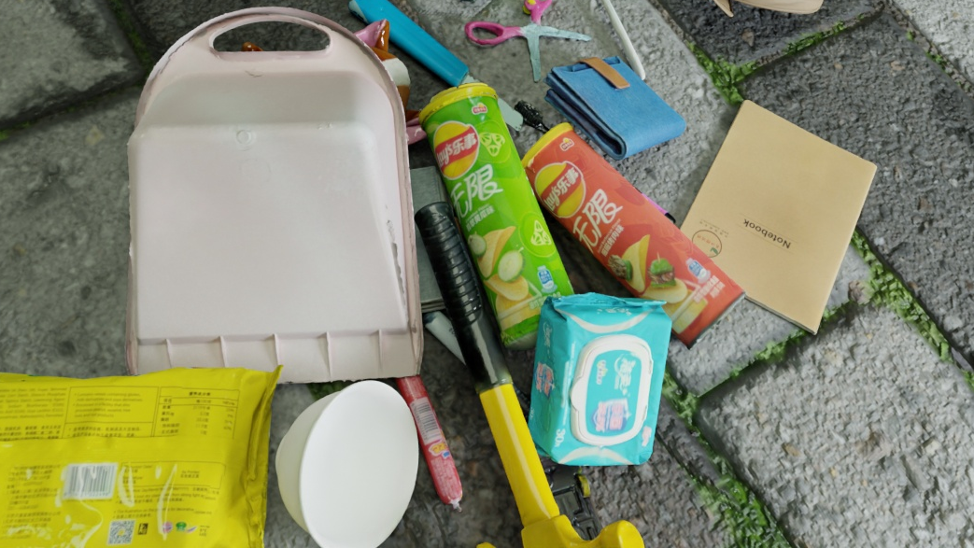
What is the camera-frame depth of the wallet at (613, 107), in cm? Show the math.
Edges: (565, 65), (656, 146)
Actual size across the line of sight ≈ 11.3 cm
Size in pixels = √((656 - 565)² + (146 - 65)²) = 122 px
Focal length ≈ 860 px
Distance = focal length × actual size / size in pixels = 860 × 11.3 / 122 = 79.7 cm
